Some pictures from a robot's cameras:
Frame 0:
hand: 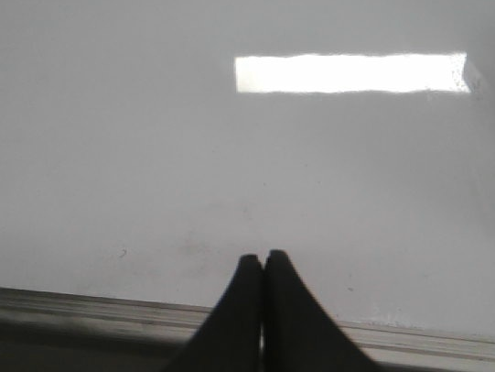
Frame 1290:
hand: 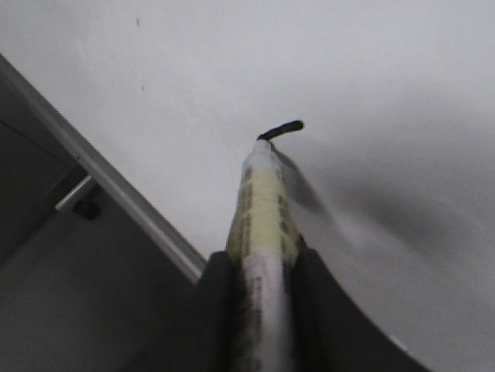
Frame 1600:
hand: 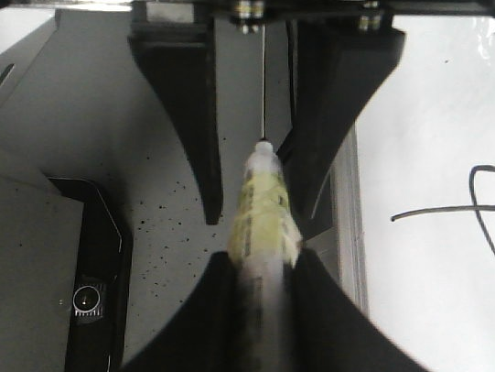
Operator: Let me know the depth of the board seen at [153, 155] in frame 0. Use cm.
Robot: It's roughly 27.3 cm from the lens.
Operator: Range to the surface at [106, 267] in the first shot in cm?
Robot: Roughly 26.1 cm from the viewpoint.
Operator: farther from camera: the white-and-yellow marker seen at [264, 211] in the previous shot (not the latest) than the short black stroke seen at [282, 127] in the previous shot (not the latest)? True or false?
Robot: False
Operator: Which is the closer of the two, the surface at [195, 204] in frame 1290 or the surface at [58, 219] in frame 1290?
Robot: That's the surface at [195, 204] in frame 1290.
